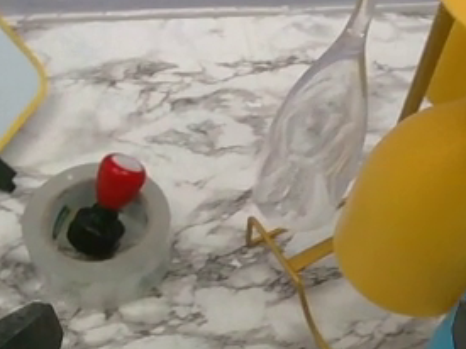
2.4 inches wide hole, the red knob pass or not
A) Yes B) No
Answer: A
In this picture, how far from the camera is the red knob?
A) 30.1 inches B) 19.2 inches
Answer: B
